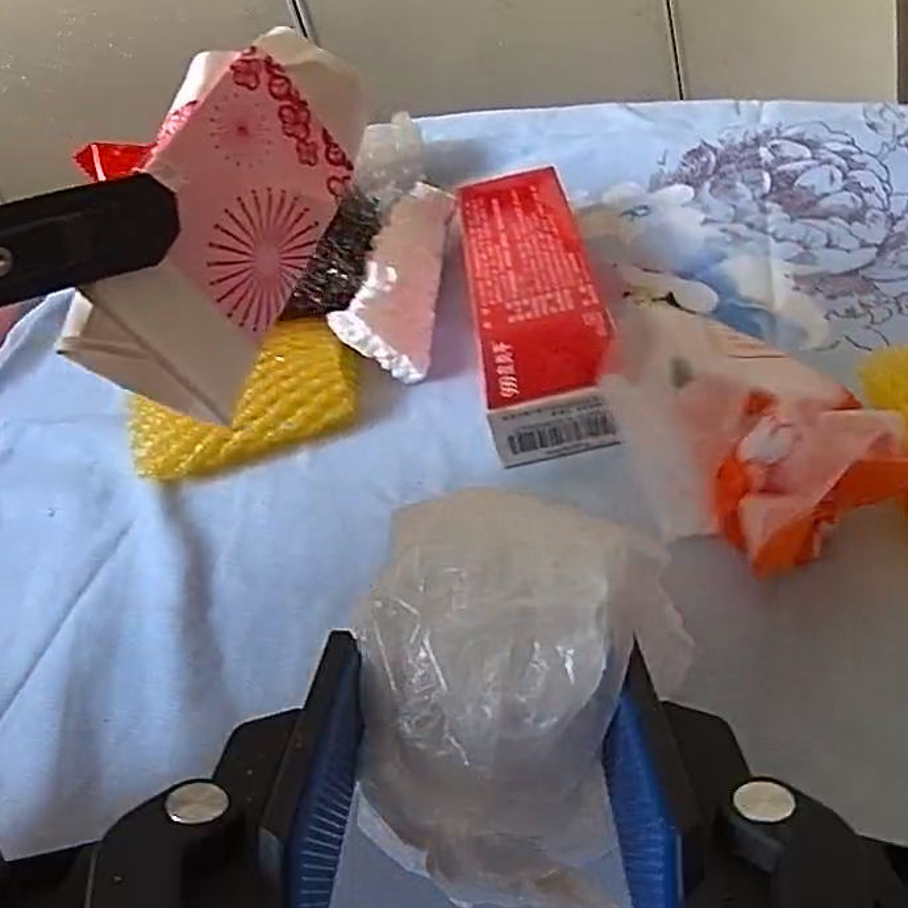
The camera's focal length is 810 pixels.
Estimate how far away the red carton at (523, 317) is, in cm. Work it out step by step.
Physical size ~ 4.1 cm
Edge pixels: (472, 326), (607, 304)
Size in pixels = sqrt((607 - 472)**2 + (326 - 304)**2) = 137 px
Distance from the camera = focal length * physical size / size in pixels = 810 * 4.1 / 137 = 24.2 cm
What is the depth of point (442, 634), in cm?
10.6
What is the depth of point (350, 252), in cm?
29.1
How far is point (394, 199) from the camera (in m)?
0.340
